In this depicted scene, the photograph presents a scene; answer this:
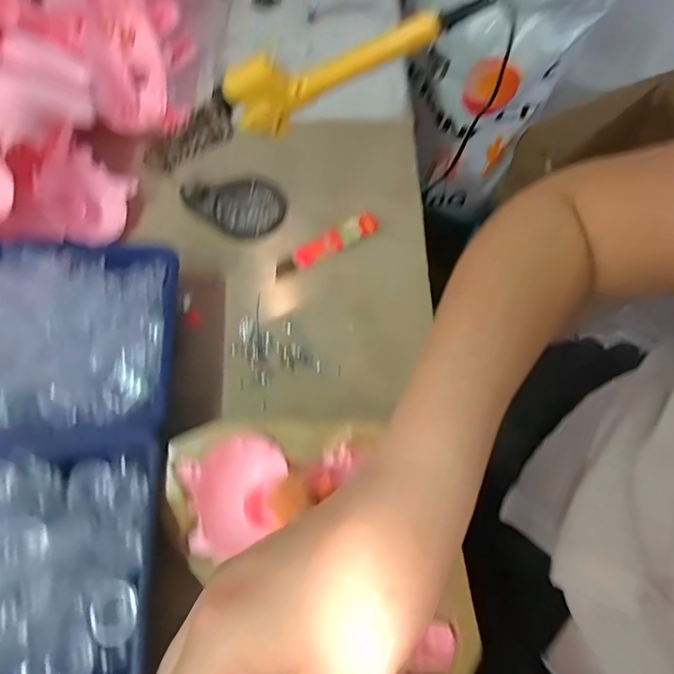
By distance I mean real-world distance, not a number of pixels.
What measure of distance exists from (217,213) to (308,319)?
0.456ft

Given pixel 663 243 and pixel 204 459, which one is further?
pixel 204 459

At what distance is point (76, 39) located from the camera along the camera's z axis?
1.309ft

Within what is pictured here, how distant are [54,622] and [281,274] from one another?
0.916 feet

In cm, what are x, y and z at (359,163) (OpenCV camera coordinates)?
(2.2, -17.0, 43.4)

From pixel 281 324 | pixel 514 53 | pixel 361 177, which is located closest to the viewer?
pixel 281 324

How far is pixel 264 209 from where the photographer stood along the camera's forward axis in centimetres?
41.6

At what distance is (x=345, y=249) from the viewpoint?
39.4cm

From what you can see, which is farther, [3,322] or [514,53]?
[514,53]

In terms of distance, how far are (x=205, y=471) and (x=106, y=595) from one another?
8.3cm

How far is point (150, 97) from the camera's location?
1.426 feet

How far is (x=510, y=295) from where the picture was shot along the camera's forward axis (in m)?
0.257

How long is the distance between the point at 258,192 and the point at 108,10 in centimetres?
22.0

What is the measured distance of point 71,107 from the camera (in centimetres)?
35.1

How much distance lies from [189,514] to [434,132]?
691 millimetres

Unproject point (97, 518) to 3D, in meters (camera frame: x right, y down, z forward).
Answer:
(-0.146, 0.111, 0.270)

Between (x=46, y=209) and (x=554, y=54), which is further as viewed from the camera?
(x=554, y=54)

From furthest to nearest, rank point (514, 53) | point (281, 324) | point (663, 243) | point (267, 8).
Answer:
point (514, 53) → point (267, 8) → point (281, 324) → point (663, 243)

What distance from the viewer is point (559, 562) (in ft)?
0.883

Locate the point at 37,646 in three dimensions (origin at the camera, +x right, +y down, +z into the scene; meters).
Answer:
(-0.156, 0.162, 0.231)

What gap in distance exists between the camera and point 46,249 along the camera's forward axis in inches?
12.45

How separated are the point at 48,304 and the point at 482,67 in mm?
617

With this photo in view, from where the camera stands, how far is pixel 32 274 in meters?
0.303
